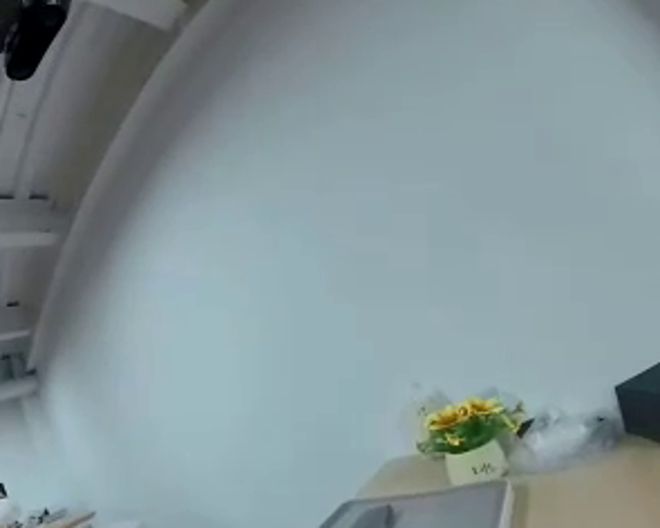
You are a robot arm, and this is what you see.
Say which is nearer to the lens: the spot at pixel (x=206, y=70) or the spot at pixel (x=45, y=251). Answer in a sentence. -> When the spot at pixel (x=206, y=70) and the spot at pixel (x=45, y=251) are compared by distance to the camera, the closer is the spot at pixel (x=206, y=70).
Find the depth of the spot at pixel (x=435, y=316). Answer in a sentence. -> In camera coordinates, the spot at pixel (x=435, y=316) has a depth of 0.82 metres.
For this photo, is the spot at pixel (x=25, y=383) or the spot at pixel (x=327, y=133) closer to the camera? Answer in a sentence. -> Of the spot at pixel (x=327, y=133) and the spot at pixel (x=25, y=383), the one nearer the lens is the spot at pixel (x=327, y=133).
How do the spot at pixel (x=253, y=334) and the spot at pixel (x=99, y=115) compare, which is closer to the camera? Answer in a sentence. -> Between the spot at pixel (x=253, y=334) and the spot at pixel (x=99, y=115), the lens is nearest to the spot at pixel (x=253, y=334).
